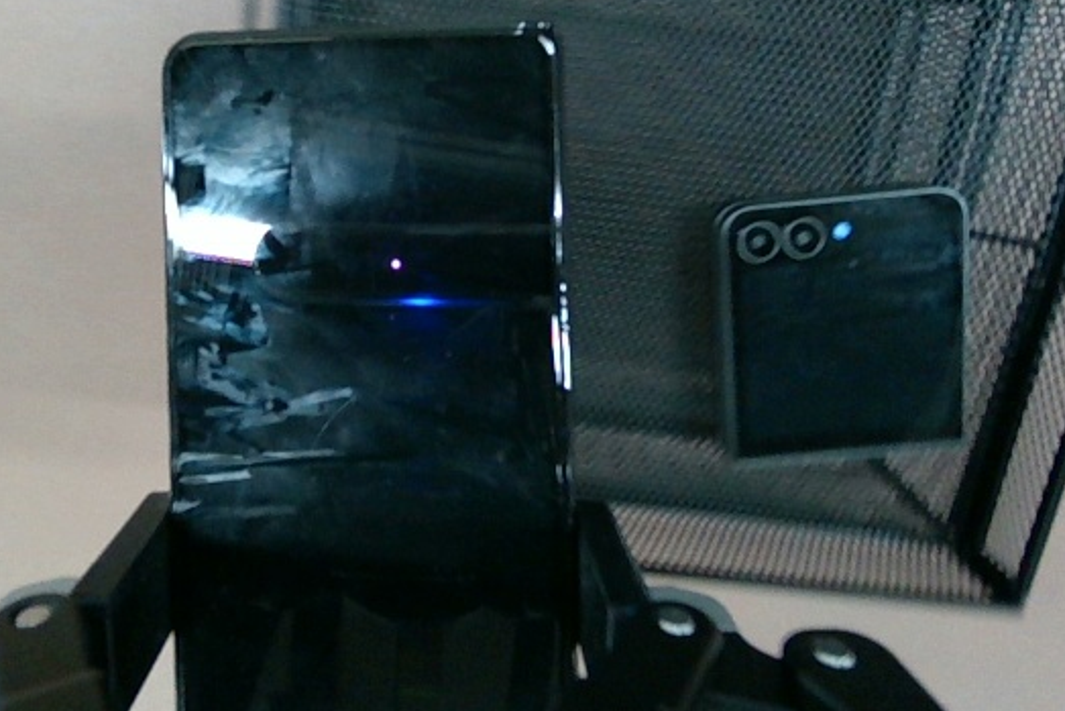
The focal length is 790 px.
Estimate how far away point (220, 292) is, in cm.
14.1
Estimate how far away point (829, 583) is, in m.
0.240
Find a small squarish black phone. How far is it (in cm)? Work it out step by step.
Location: (844, 324)
Edge pixels: (841, 196), (849, 457)
Size in the image = √((849 − 841)² + (457 − 196)²) = 261 px
Physical size ≈ 8.2 cm
Distance = focal length × physical size ÷ size in the image = 790 × 8.2 ÷ 261 = 24.8 cm
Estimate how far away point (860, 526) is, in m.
0.265
